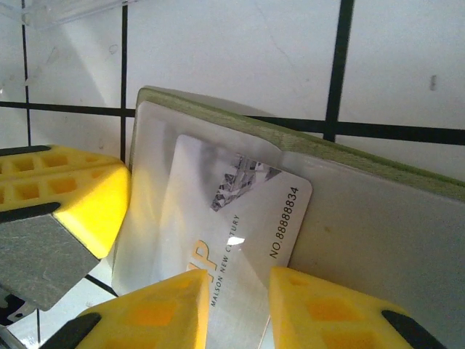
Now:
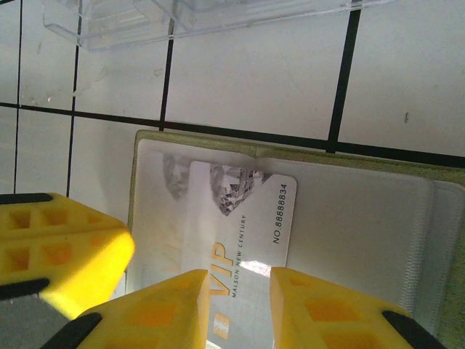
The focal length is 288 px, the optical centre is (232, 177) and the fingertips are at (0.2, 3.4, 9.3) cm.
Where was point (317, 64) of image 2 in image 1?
[307, 19]
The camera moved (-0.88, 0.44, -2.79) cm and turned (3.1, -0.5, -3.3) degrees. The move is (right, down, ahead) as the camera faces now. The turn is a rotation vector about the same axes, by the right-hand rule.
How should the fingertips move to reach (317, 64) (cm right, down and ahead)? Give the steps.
Same point in image 1: (307, 19)
Lens distortion: small
Corrected for the turn = (307, 19) rotated by (-3.1, 0.5, 3.3) degrees = (316, 43)
Shift in y = 43 - 64 = -21 px
Pixels from centre = 43 - 177 = -134 px
Depth = (focal length * move down - pixels from centre * move ahead) / shift = (288 * 0.44 - (-134) * (-2.79)) / (-21) = (126.72 - 373.86) / (-21) = -247.14 / (-21) = 11.8 cm
Right of the camera = (x - centre x) * depth / focal length = (317 - 232) * 11.8 / 288 = 3.5 cm
Down from the camera = (y - centre y) * depth / focal length = (64 - 177) * 11.8 / 288 = -4.6 cm
Offset = (right, down, depth) - fingertips = (3.5, -4.6, 11.8) - (0.2, 3.4, 9.3) = (3.3, -8.0, 2.5) cm
Between the fingers? no
